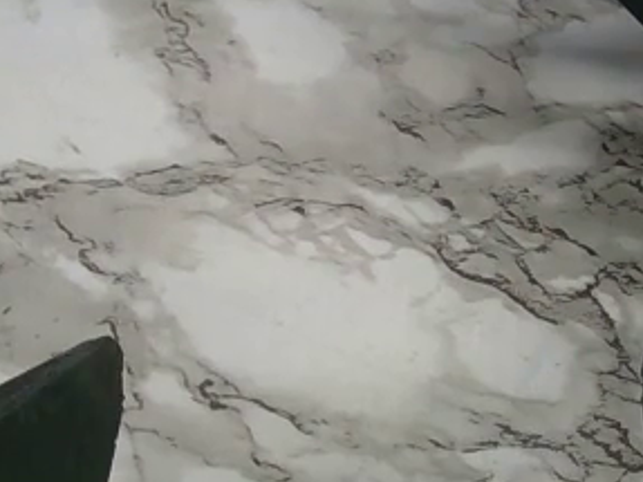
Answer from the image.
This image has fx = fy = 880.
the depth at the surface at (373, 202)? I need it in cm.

24.3 centimeters

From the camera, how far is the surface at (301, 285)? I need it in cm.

23.2 centimeters

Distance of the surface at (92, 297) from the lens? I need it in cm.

23.8 centimeters

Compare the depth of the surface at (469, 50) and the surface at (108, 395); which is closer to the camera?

the surface at (108, 395)

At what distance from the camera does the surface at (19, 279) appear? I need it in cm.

24.5 centimeters

